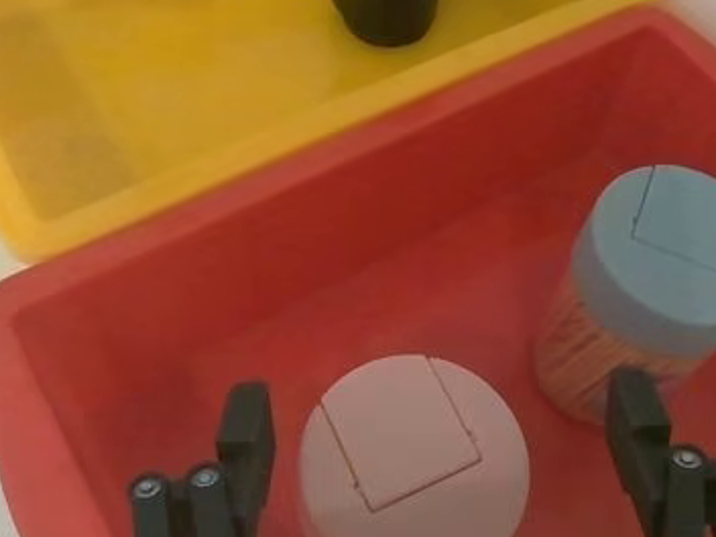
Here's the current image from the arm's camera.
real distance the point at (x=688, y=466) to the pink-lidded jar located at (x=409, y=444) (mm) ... 55
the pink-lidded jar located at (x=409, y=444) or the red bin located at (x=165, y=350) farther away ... red bin
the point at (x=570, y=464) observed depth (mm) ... 248
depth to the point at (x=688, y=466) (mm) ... 147
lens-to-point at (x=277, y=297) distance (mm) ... 261
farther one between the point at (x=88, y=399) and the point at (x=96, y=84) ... point at (x=96, y=84)
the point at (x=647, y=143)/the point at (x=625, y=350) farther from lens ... point at (x=647, y=143)
